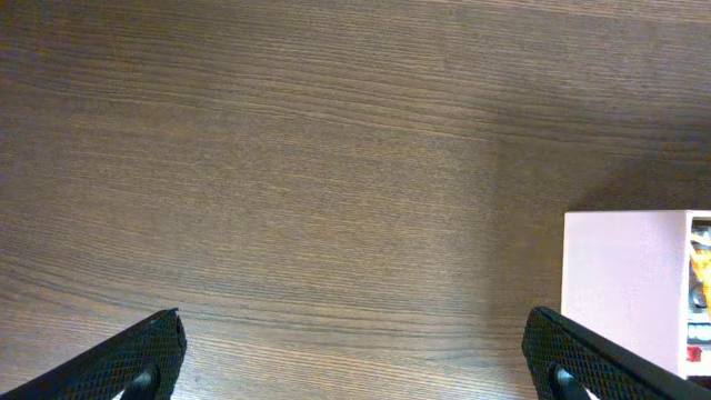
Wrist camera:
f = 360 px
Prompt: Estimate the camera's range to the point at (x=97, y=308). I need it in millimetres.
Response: 282

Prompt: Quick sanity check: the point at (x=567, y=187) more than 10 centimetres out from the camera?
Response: yes

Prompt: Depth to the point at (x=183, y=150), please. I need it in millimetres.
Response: 285

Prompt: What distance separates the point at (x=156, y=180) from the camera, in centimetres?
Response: 28.5

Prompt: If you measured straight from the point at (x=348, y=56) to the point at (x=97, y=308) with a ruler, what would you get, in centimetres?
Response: 28.1

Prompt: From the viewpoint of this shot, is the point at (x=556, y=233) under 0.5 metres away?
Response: yes

